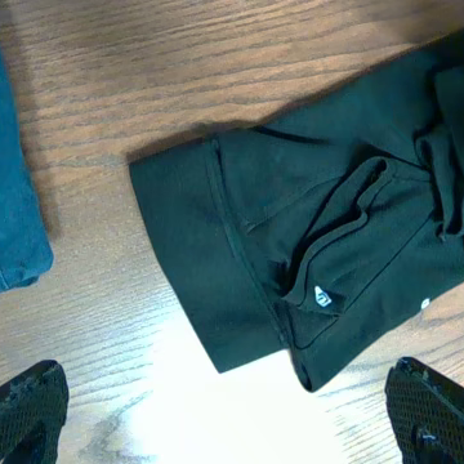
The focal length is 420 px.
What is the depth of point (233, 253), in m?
0.34
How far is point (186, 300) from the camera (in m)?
0.35
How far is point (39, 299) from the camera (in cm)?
33.7
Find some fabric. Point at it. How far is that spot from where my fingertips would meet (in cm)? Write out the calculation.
Where the fingertips would meet: at (224, 380), depth ≈ 9.5 cm
Fabric: at (316, 212), depth ≈ 35.2 cm
Forward = object depth - fingertip depth = 35.2 - 9.5 = 25.7 cm
Right of the fingertips ≈ 7.5 cm
Down from the fingertips ≈ -5.1 cm
Total distance = √(forward² + right² + down²) = √(25.7² + 7.5² + (-5.1)²) = 27.3 cm
